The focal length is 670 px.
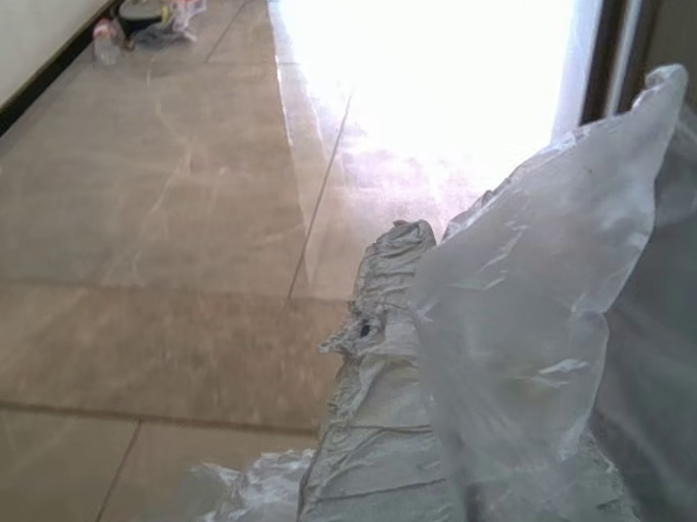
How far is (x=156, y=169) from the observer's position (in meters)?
1.396

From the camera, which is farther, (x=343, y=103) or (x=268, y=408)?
(x=343, y=103)

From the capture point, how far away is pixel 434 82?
1.602 meters

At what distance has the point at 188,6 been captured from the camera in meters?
1.902

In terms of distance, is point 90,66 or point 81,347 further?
point 90,66

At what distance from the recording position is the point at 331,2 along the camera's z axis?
200.5 centimetres

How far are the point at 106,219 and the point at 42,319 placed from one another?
0.258 metres

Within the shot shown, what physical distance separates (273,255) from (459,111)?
594mm

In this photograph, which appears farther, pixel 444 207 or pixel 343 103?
pixel 343 103

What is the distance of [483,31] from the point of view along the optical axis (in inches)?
70.99

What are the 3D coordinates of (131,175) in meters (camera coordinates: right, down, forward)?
(-0.439, -0.172, 1.382)

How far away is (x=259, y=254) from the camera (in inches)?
46.24

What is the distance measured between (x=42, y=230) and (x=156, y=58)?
2.299 feet

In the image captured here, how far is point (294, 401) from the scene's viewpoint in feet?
3.081

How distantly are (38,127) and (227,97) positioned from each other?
429 mm

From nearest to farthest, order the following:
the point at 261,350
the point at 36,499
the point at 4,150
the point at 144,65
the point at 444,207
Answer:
the point at 36,499 → the point at 261,350 → the point at 444,207 → the point at 4,150 → the point at 144,65

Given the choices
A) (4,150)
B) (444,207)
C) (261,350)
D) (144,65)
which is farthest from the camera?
(144,65)

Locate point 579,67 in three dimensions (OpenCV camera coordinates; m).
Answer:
(0.214, -0.179, 0.616)

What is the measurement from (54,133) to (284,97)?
20.43 inches

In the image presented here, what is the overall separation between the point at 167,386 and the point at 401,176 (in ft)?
2.022

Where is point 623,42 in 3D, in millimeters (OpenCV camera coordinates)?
(213, -169, 514)

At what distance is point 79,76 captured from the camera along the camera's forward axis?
1736 millimetres

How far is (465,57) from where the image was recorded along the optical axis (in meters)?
1.694
